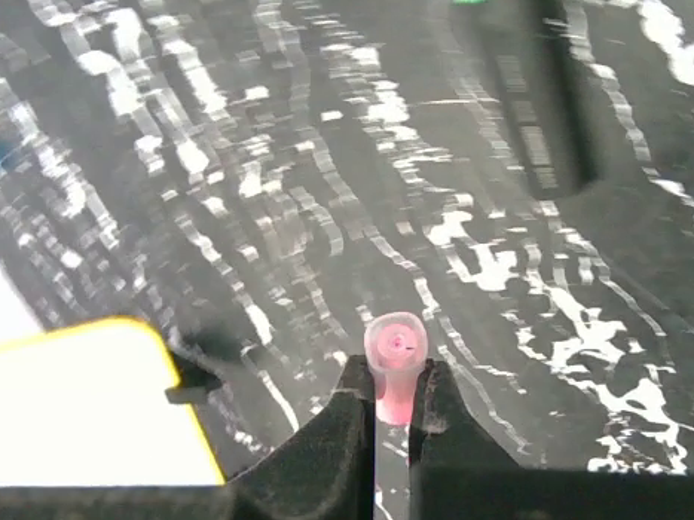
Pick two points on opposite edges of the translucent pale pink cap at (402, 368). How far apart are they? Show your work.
True size: about 1.1 cm
Opposite edges: (370, 368), (422, 368)
Apparent size = 422 - 370 = 52 px
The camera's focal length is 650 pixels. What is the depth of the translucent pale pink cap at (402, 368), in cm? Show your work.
Depth = focal length * true size / apparent size = 650 * 1.1 / 52 = 13.8 cm
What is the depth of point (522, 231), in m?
0.264
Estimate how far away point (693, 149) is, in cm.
20.9
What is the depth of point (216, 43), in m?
0.317
